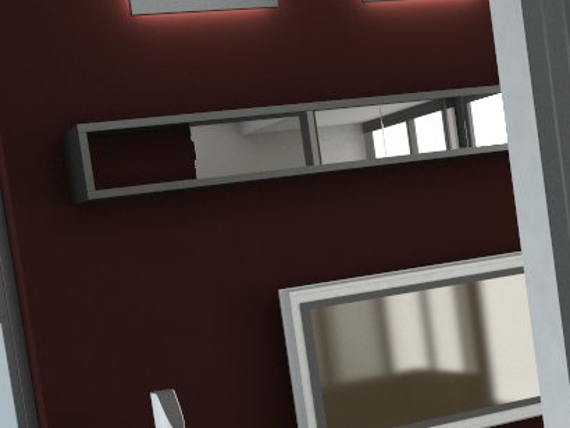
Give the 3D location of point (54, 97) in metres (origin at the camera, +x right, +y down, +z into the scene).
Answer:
(-0.96, -0.48, 5.29)

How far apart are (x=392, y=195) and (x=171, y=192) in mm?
1113

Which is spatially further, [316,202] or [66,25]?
[316,202]

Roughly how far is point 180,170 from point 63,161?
0.51 meters

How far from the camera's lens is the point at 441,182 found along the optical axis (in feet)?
19.5

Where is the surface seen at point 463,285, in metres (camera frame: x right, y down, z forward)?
(0.84, 0.33, 5.74)

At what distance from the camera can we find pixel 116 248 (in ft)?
17.5

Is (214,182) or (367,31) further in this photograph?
(367,31)

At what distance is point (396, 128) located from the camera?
5550 millimetres

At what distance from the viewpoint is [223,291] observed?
5502mm

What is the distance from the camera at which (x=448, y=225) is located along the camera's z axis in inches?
234

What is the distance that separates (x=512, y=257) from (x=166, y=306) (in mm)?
1677

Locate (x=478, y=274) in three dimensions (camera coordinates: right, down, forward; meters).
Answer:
(0.91, 0.28, 5.77)

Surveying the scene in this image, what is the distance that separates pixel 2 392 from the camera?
5.32 m

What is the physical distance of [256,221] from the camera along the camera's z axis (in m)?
5.58

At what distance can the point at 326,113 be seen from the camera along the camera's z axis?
5.42 metres

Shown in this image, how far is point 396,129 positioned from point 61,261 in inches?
62.3

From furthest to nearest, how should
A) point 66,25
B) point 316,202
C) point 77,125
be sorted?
1. point 316,202
2. point 66,25
3. point 77,125

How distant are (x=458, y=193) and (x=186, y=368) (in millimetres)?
1597

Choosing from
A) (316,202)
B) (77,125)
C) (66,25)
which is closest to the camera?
(77,125)

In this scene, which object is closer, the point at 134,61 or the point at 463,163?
the point at 134,61

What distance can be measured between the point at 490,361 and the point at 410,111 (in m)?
1.24

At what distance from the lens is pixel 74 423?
5.21 metres
